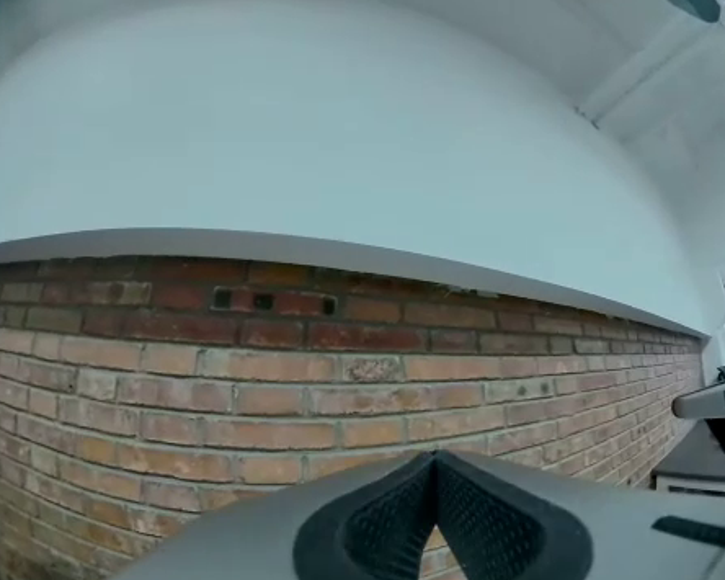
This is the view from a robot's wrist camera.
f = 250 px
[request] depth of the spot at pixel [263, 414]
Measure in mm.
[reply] Estimated at 390 mm.
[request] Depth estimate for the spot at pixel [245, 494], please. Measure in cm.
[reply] The spot at pixel [245, 494] sits about 33.0 cm away.
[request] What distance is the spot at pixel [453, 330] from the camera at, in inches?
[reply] 19.7 in from the camera.
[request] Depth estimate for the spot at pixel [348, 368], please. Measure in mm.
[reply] I'd say 441 mm.
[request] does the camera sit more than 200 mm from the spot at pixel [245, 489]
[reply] Yes.
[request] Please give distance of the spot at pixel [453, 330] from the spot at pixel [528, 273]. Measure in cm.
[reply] About 20.0 cm apart.
